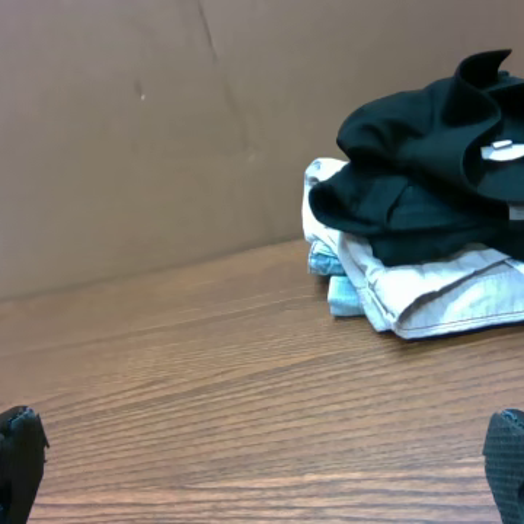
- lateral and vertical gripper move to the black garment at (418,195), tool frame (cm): right by 11.8, then down by 3.5
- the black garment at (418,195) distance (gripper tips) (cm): 30.8
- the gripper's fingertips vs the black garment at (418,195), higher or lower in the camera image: lower
